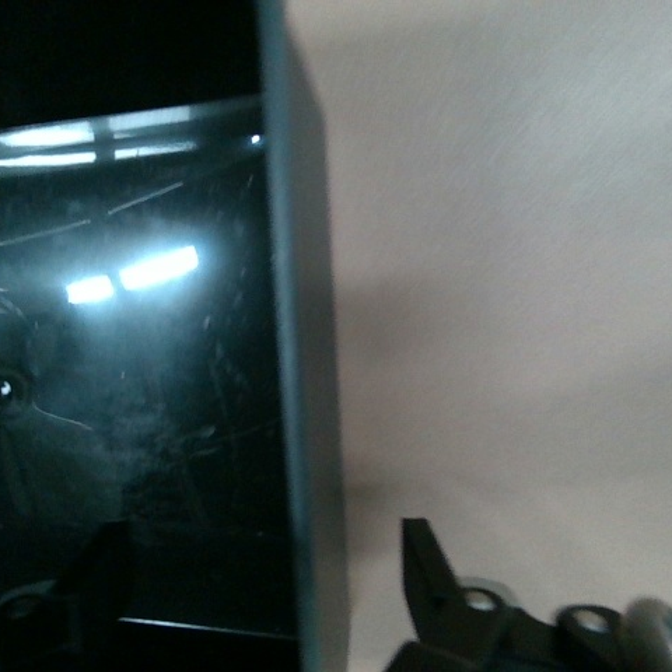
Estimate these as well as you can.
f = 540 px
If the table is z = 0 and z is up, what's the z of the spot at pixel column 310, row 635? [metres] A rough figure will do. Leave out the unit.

0.11

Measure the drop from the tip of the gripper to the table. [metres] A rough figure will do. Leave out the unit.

0.06

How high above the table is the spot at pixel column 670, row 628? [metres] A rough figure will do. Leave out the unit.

0.00

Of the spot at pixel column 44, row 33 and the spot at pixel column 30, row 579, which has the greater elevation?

spot at pixel column 44, row 33

